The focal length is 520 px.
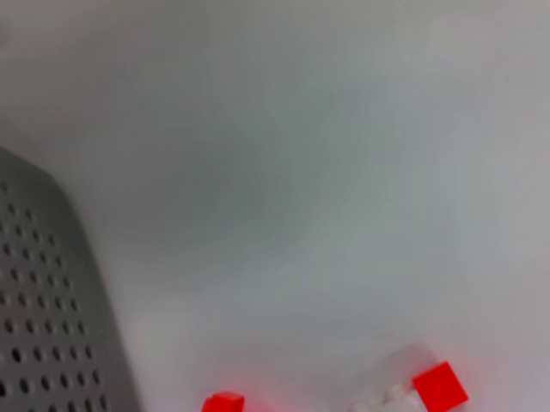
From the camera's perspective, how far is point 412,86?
23.7 cm

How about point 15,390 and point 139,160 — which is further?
point 139,160

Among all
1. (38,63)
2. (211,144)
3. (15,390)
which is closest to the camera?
(15,390)

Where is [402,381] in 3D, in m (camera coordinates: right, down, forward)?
(0.054, 0.069, 0.212)

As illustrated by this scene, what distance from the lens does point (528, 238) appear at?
0.697 feet

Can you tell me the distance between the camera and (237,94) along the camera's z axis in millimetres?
258

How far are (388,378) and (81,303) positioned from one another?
5.08 inches

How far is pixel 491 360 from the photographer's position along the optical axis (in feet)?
0.677

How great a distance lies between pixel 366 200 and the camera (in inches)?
9.11

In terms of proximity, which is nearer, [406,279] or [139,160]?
[406,279]

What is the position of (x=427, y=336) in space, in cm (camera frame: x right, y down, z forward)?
(6.4, 5.2, 21.4)

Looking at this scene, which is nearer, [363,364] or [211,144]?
[363,364]

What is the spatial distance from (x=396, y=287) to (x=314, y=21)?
0.438ft

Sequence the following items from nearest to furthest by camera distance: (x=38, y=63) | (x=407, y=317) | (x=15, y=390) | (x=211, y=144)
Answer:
(x=15, y=390) → (x=407, y=317) → (x=211, y=144) → (x=38, y=63)

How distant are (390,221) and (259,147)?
0.070 metres

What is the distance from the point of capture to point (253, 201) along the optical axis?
0.244 metres

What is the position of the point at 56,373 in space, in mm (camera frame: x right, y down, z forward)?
(-73, 57, 182)

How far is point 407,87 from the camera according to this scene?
23.8cm

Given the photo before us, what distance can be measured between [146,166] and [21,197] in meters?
0.063

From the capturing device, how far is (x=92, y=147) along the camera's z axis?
0.889ft

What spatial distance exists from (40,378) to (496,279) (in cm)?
17.3

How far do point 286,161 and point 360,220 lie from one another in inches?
1.74

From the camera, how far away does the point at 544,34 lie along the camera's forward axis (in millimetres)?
228
